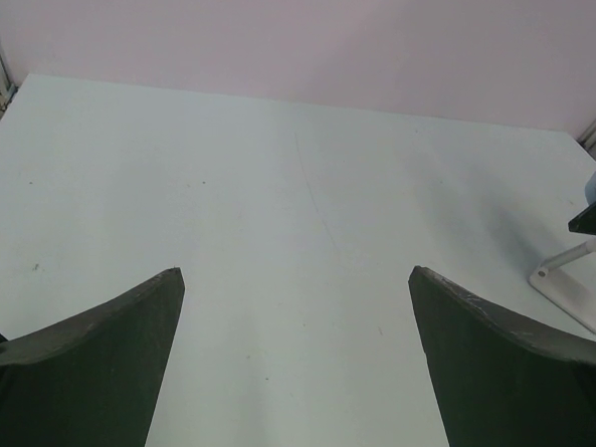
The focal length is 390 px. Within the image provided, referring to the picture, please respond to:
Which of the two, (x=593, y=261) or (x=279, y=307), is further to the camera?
(x=593, y=261)

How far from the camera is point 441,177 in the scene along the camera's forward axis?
0.672m

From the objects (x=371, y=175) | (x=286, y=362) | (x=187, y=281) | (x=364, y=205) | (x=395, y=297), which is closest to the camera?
(x=286, y=362)

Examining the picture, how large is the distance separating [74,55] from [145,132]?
0.581ft

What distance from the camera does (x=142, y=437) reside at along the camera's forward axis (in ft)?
0.367

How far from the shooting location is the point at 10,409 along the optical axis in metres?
0.063

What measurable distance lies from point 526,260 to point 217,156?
0.484 m

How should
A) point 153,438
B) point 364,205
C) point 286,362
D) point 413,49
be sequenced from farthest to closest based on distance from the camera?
1. point 413,49
2. point 364,205
3. point 286,362
4. point 153,438

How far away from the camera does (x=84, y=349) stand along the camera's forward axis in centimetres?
8.3

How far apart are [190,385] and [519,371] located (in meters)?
0.345

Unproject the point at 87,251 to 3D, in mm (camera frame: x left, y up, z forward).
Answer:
(232, -31, 432)

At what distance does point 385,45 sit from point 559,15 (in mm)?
312

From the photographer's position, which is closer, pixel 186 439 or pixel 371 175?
pixel 186 439

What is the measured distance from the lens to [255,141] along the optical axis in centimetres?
62.8

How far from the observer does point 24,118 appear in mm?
551

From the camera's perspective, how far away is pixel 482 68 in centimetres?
73.6

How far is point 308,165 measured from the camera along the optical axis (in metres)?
0.615

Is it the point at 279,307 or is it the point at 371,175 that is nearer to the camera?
the point at 279,307

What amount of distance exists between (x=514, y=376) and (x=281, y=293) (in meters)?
0.382

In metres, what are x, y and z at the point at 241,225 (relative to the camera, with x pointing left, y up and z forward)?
(0.072, -0.003, 0.506)

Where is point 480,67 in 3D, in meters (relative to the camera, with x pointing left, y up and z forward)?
(-0.346, 0.294, 0.733)

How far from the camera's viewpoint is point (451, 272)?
1.737 ft

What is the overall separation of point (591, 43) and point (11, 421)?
0.970 meters
